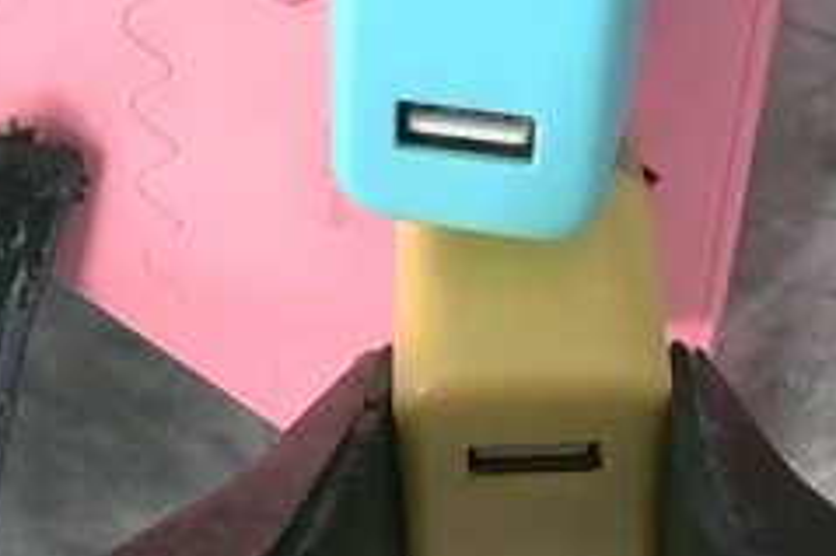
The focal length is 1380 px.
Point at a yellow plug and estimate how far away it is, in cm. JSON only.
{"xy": [533, 344], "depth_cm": 12.5}
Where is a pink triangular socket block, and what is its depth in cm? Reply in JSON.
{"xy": [152, 29], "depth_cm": 17.0}
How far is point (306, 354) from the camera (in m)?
0.20
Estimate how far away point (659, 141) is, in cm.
16.6
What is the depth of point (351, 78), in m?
0.12
